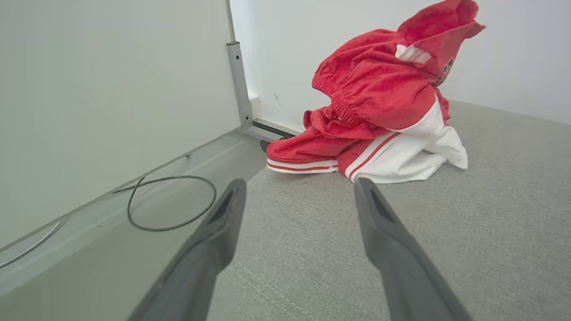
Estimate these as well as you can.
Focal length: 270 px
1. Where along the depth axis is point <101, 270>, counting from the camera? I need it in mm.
668 millimeters.
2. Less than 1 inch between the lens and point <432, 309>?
No.
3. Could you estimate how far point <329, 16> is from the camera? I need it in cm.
75.8 centimeters.
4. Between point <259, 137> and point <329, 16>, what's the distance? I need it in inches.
18.8 inches.
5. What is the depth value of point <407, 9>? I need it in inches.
25.0 inches.
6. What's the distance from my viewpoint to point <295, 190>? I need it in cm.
31.8 centimeters.
